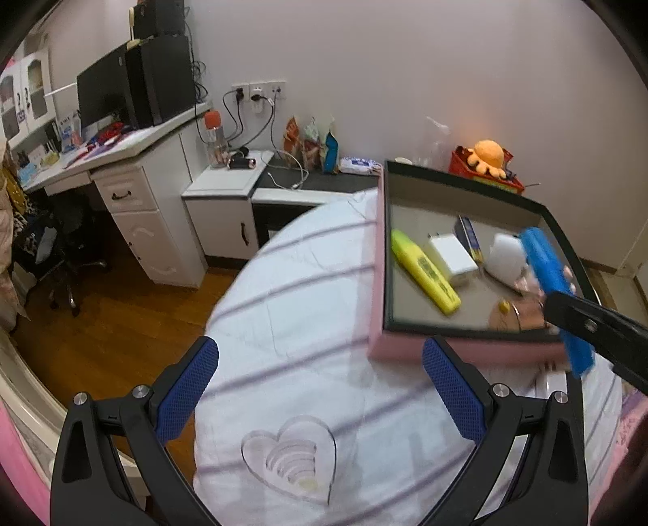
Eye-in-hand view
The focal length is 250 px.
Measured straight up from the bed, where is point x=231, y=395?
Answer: approx. 0.0 centimeters
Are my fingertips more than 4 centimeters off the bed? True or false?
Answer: true
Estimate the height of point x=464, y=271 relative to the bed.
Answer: approx. 2.3 centimeters
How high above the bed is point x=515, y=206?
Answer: approx. 4.1 centimeters
